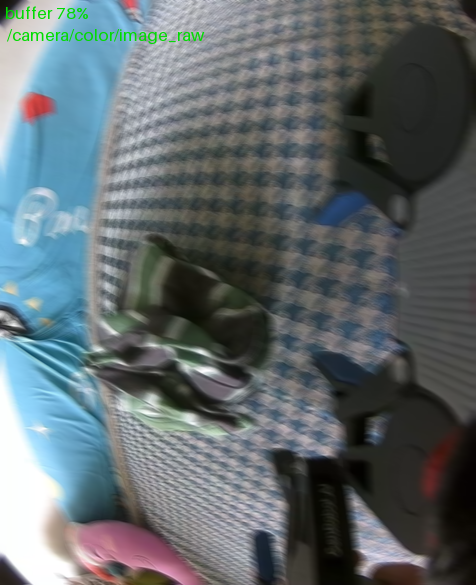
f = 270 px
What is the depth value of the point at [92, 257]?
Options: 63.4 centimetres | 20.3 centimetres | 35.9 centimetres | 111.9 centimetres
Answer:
35.9 centimetres
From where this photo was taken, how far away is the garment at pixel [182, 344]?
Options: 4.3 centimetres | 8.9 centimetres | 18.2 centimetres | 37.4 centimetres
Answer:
18.2 centimetres
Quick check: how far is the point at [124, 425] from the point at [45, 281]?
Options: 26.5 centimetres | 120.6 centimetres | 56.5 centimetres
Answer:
26.5 centimetres
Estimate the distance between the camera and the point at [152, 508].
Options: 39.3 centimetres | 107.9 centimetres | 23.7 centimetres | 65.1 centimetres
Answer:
39.3 centimetres
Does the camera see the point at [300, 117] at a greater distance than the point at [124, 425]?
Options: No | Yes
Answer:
No
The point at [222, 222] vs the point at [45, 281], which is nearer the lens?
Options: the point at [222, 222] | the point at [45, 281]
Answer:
the point at [222, 222]
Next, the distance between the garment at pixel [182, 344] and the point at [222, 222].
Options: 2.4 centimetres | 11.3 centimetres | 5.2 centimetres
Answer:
11.3 centimetres
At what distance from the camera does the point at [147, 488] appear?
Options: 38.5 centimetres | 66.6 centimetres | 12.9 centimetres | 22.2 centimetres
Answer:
38.5 centimetres
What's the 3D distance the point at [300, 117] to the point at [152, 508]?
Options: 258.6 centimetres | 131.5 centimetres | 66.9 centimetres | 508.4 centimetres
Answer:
66.9 centimetres
